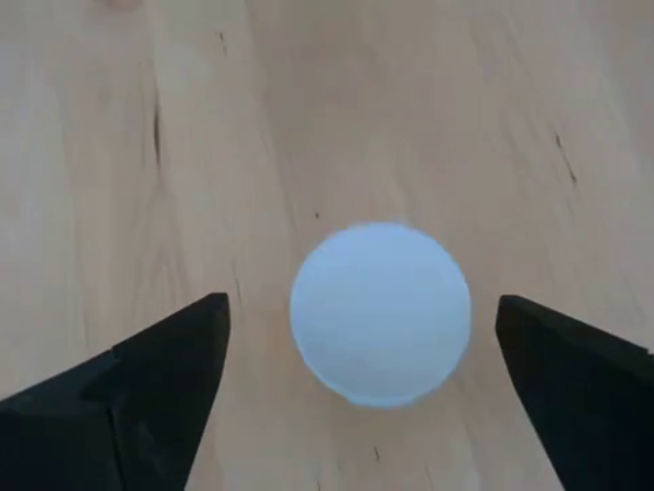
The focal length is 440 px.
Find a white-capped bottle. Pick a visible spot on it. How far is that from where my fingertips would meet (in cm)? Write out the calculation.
Where the fingertips would meet: pixel (366, 318), depth ≈ 10.9 cm
White-capped bottle: pixel (380, 314), depth ≈ 10.9 cm
Forward = object depth - fingertip depth = 10.9 - 10.9 = 0.0 cm
Right of the fingertips ≈ 0.4 cm
Down from the fingertips ≈ -0.1 cm
Straight-line distance = √(forward² + right² + down²) = √(0.0² + 0.4² + (-0.1)²) = 0.4 cm
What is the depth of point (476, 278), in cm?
17.4
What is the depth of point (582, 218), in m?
0.174
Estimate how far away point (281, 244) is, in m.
0.184
